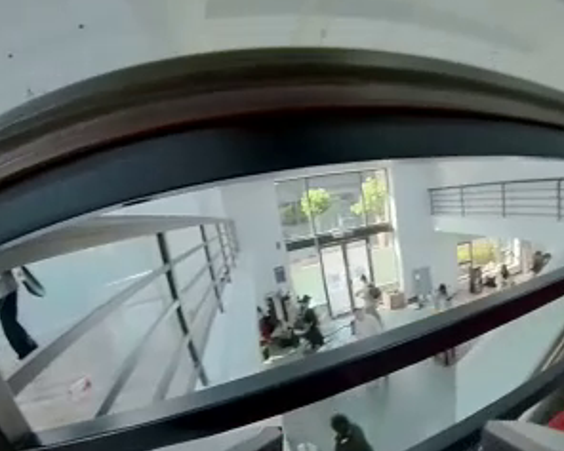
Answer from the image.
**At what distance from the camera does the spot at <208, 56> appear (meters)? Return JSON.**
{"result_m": 0.147}

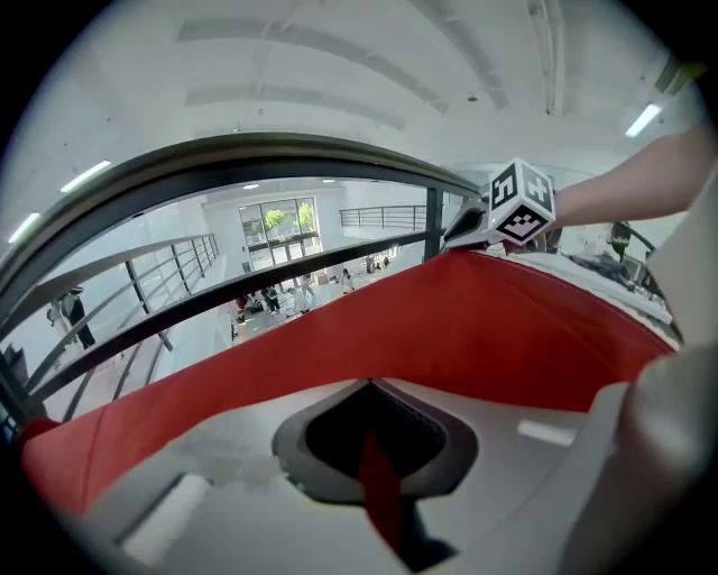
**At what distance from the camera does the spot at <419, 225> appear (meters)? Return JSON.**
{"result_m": 5.334}

